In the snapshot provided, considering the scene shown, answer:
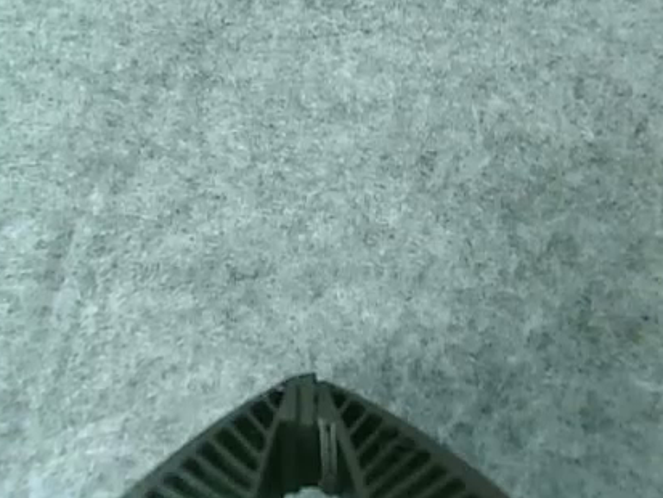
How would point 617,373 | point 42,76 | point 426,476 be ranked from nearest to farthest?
point 426,476, point 617,373, point 42,76

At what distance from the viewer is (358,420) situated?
0.111 meters

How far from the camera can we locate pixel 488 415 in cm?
15.9

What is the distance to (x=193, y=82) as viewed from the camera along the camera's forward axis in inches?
7.39

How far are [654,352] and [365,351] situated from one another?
0.219 ft

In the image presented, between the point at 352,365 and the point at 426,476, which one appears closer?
the point at 426,476

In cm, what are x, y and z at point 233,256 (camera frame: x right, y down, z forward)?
(-2.3, 0.2, 17.1)

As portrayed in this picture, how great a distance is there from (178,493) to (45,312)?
0.084 metres

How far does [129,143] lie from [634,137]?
0.417 feet

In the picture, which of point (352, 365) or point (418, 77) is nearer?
point (352, 365)

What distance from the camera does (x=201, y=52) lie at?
0.626ft

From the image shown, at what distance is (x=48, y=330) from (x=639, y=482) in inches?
5.29

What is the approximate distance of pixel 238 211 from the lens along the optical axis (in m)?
0.175

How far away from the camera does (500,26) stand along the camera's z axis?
195 millimetres

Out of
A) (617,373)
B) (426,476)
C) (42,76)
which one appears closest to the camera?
(426,476)

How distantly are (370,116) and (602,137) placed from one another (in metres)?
0.060

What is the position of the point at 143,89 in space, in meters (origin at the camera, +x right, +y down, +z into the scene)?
(-0.047, -0.040, 0.187)

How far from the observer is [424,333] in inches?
6.50

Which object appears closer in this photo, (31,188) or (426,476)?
(426,476)

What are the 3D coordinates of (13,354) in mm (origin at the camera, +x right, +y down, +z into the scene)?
(-70, 23, 163)

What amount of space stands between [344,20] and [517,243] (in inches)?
2.98

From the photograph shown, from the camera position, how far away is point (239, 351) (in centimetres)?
16.3

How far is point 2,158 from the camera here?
0.180 m
